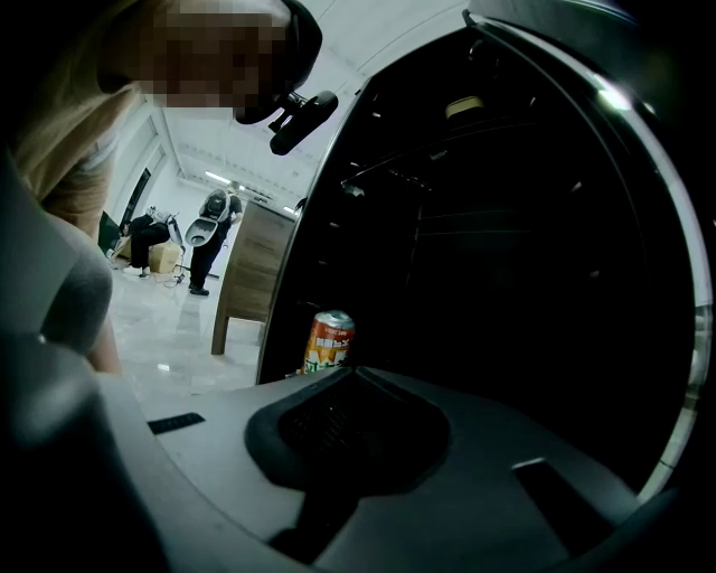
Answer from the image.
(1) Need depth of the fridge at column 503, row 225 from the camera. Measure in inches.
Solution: 10.2
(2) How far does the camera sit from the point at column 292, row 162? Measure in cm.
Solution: 311.8
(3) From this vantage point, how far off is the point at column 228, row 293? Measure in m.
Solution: 0.638
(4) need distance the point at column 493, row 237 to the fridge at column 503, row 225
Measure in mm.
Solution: 32
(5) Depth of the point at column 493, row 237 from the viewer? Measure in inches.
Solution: 10.8
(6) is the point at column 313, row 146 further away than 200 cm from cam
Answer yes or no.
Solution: yes
